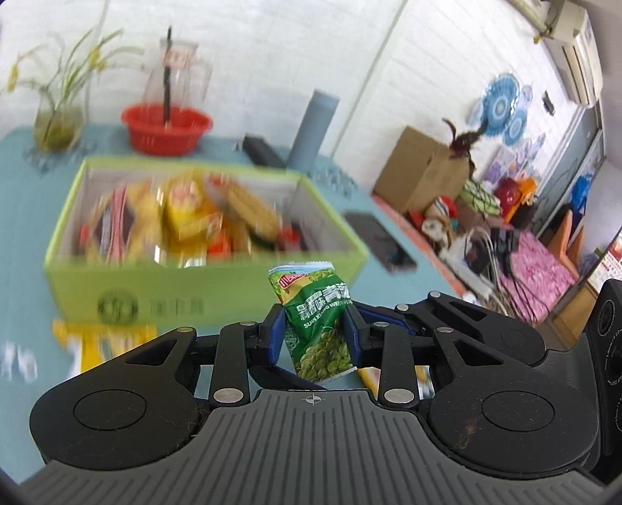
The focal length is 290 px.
Behind the yellow snack bag at column 105, row 342, at a greater camera distance, sits the light green box at column 202, row 295, by 2.2 inches.
Relative to the camera, the green pea snack packet at column 317, row 323 sits at a depth of 5.6 inches.
The estimated depth of the dark phone at column 381, row 240 from the camera is 20.0 inches.
The picture puts the red basket at column 169, row 131 at a depth of 16.4 inches.
The range from the camera to the grey cylinder at column 313, row 129 is 22.9 inches.
